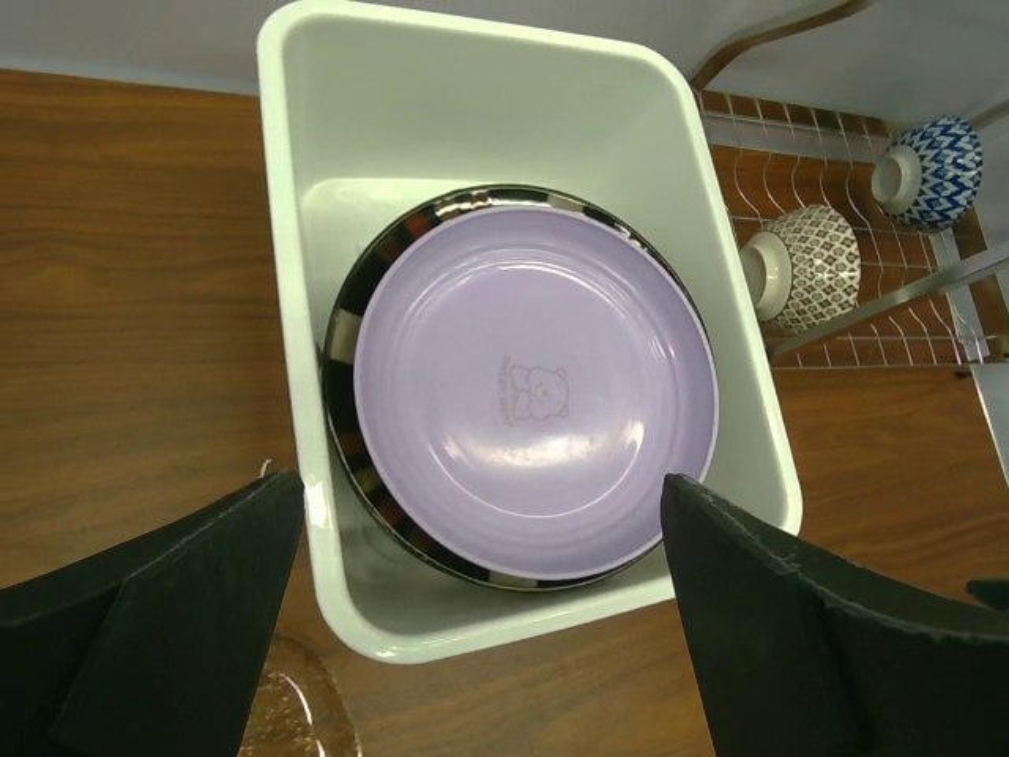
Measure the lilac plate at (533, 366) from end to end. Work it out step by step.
Real size: about 19.7 cm
Edges: (535, 207), (535, 578)
Apparent size = 578 - 207 = 371 px
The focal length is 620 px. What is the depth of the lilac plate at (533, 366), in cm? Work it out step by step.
Distance = focal length * real size / apparent size = 620 * 19.7 / 371 = 32.9 cm
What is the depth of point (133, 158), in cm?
43.9
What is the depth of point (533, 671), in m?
0.449
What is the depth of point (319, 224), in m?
0.452
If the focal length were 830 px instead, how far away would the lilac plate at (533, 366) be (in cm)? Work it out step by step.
Distance = focal length * real size / apparent size = 830 * 19.7 / 371 = 44.1 cm
